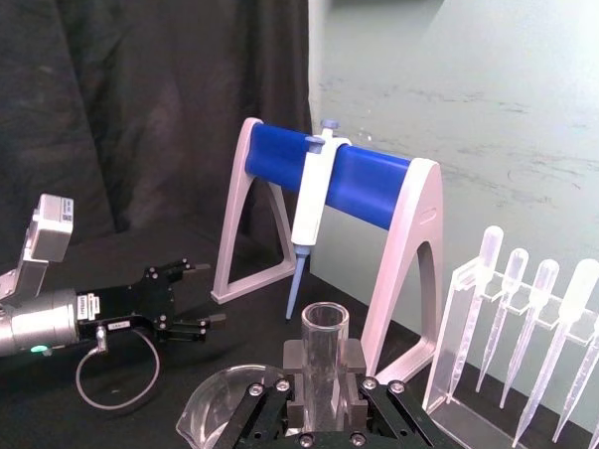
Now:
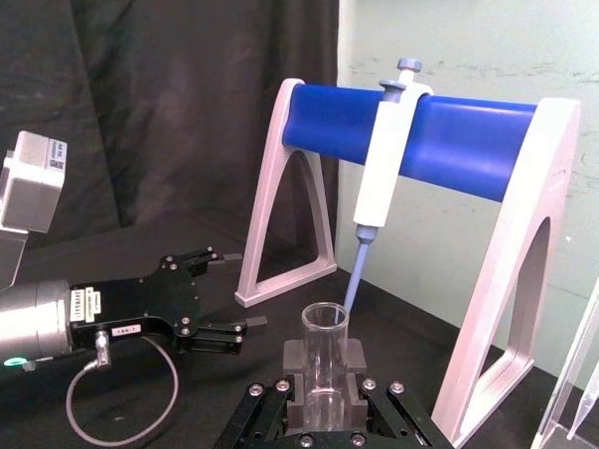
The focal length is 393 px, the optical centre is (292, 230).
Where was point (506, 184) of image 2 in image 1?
[390, 219]
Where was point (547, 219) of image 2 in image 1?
[426, 242]
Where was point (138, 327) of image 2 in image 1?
[128, 323]
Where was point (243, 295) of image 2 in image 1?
[217, 294]
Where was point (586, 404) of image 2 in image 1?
[457, 373]
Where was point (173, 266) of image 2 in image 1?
[154, 276]
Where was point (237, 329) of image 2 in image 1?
[202, 323]
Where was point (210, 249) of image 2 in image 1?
[184, 261]
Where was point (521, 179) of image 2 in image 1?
[398, 217]
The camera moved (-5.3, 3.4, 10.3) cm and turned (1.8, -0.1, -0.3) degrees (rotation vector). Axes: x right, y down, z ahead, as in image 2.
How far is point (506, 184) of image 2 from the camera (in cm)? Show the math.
Same point in image 1: (390, 219)
Lens distortion: small
Without the rotation = (390, 219) rotated by (-1.8, 0.1, 0.3) degrees = (391, 232)
Shift in x = 391 - 506 = -115 px
Pixels from centre = 391 - 292 = 99 px
Depth = (focal length × move right - pixels from centre × move ahead) / shift = (393 × (-5.3) - 99 × 10.3) / (-115) = (-2082.9 - 1019.7) / (-115) = -3102.6 / (-115) = 27.0 cm
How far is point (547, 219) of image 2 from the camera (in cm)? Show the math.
Same point in image 1: (426, 242)
Lens distortion: small
Without the rotation = (426, 242) rotated by (-1.8, 0.1, 0.3) degrees = (427, 255)
Shift in x = 427 - 547 = -120 px
Pixels from centre = 427 - 292 = 135 px
Depth = (focal length × move right - pixels from centre × move ahead) / shift = (393 × (-5.3) - 135 × 10.3) / (-120) = (-2082.9 - 1390.5) / (-120) = -3473.4 / (-120) = 28.9 cm
